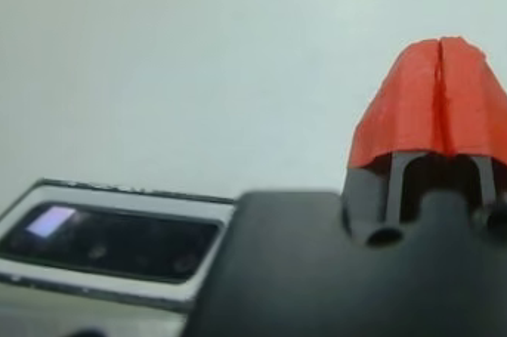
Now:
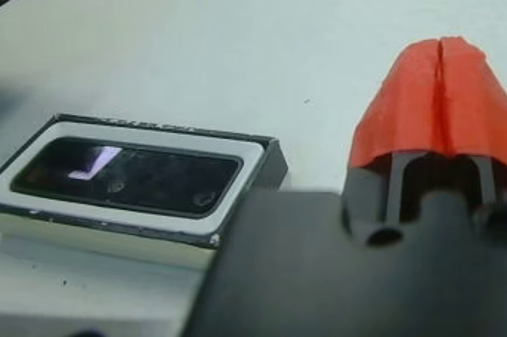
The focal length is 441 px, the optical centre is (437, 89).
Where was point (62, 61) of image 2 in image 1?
[45, 122]
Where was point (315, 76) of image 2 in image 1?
[297, 136]
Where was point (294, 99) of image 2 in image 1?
[276, 160]
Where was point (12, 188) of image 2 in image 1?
out of view
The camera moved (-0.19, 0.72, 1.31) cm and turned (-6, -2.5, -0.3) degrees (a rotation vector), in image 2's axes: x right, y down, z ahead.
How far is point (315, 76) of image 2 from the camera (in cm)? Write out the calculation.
Match in image 1: (297, 136)
Lens distortion: small
With the camera's turn undone = (297, 136) rotated by (6, 2.5, 0.3) degrees = (319, 89)
Shift in y = 89 - 76 = 13 px
Pixels from centre = 89 - 89 = 0 px
Depth = (focal length × move down - pixels from centre × move ahead) / shift = (441 × 0.72 - 0 × 1.31) / 13 = (317.52 - 0) / 13 = 317.52 / 13 = 24.4 cm
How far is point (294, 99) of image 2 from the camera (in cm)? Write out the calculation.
Match in image 1: (276, 160)
Lens distortion: small
With the camera's turn undone = (276, 160) rotated by (6, 2.5, 0.3) degrees = (299, 112)
Shift in y = 112 - 99 = 13 px
Pixels from centre = 112 - 89 = 23 px
Depth = (focal length × move down - pixels from centre × move ahead) / shift = (441 × 0.72 - 23 × 1.31) / 13 = (317.52 - 30.13) / 13 = 287.39 / 13 = 22.1 cm
